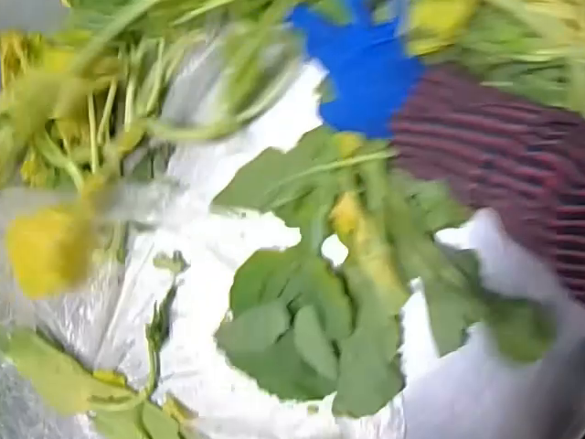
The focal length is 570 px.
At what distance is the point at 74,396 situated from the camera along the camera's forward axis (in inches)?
22.59

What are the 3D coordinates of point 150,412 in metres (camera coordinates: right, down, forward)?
(-0.161, 0.202, 0.569)

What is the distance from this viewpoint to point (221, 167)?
0.550 metres

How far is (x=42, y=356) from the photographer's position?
1.884 feet

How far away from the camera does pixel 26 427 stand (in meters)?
0.618

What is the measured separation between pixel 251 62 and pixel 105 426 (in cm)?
41.5

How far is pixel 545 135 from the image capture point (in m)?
0.334

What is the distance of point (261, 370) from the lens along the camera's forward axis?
533mm

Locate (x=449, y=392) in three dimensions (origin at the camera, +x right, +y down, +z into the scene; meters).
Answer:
(0.143, 0.165, 0.501)

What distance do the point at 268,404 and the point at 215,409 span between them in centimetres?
6.0

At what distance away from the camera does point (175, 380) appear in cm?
56.2

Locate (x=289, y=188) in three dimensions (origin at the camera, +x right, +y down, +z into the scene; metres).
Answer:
(-0.003, -0.027, 0.495)

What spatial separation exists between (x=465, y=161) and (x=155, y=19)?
32.3 cm

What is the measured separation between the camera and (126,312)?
57.8 cm

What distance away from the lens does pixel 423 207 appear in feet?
1.528
